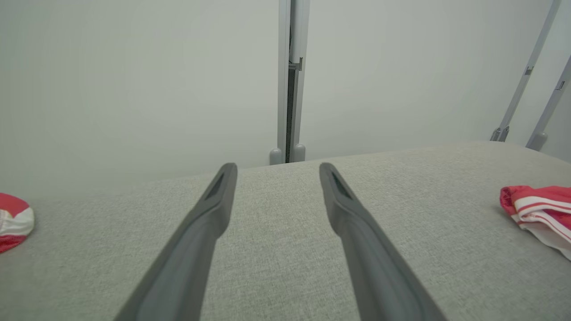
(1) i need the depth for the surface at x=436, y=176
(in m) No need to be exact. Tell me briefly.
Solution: The z-distance from the camera to the surface at x=436, y=176 is 0.31m.
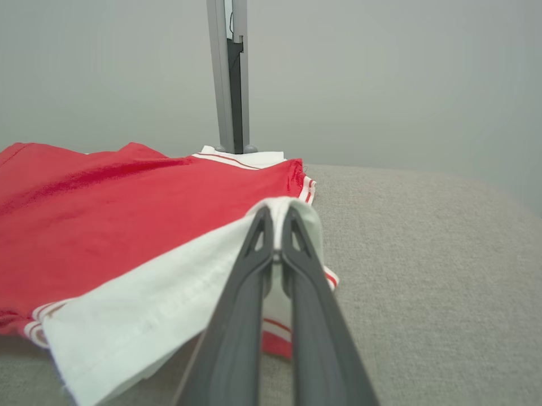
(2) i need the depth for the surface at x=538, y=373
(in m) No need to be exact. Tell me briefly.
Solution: The z-distance from the camera to the surface at x=538, y=373 is 0.15m.
